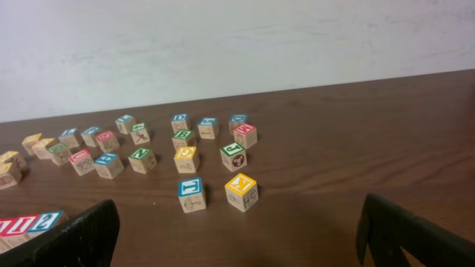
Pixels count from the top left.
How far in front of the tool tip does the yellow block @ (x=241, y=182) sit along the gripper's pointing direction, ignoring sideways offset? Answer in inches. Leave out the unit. 7.0
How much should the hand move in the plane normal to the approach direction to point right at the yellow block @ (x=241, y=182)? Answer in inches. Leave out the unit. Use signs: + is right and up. (0.3, -4.4)
